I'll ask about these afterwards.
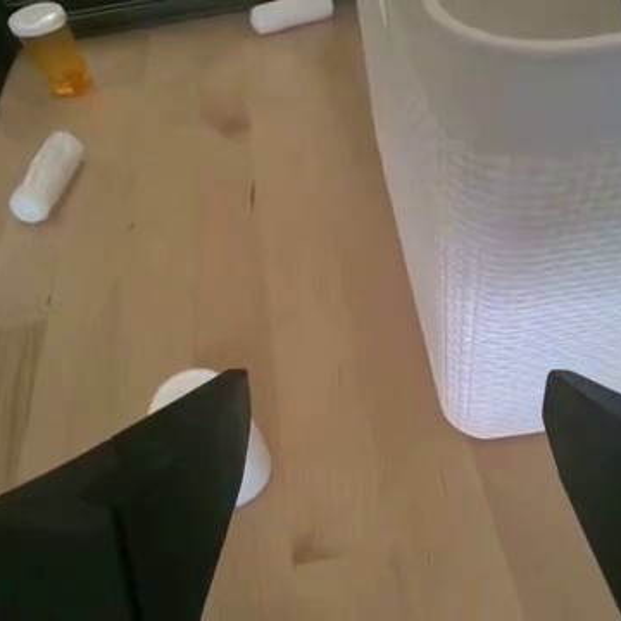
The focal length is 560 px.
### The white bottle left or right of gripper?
Left

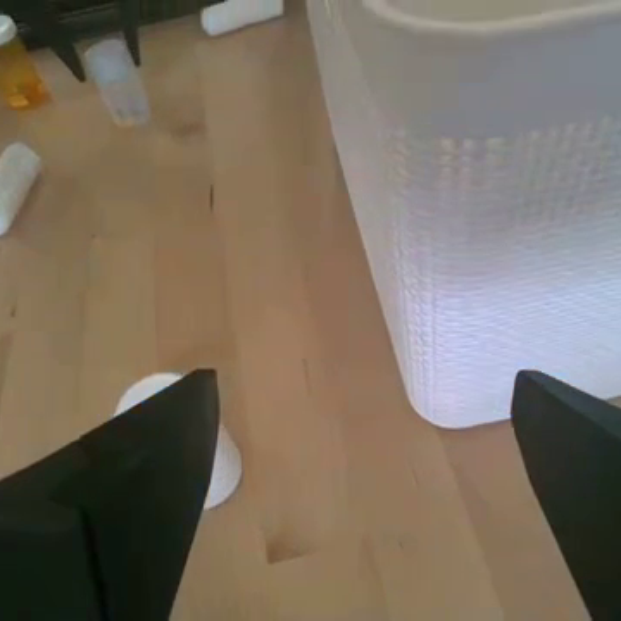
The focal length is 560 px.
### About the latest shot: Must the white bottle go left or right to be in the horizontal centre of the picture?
Right

